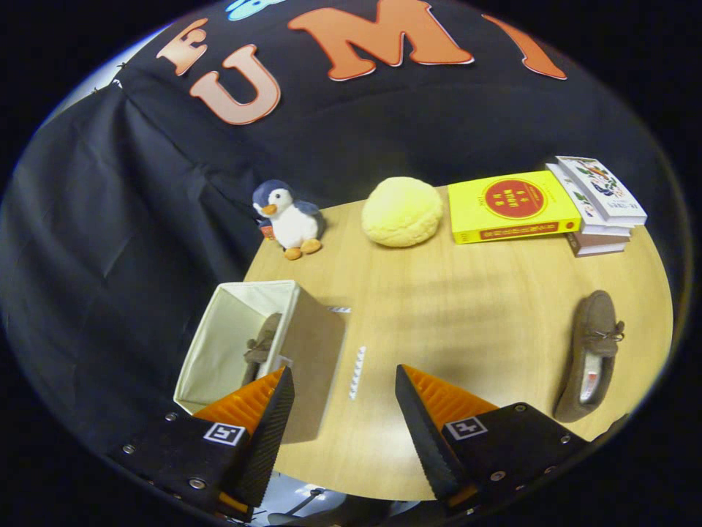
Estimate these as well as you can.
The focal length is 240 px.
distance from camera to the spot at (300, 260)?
Estimated at 0.634 metres.
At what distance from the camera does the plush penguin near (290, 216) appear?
Looks like 0.569 metres.
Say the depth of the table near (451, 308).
It's 0.377 metres away.
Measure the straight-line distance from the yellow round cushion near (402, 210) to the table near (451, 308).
About 0.221 metres, straight-line.
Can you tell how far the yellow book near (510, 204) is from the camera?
Approximately 0.395 metres.
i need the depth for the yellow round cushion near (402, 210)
Close to 0.433 metres.
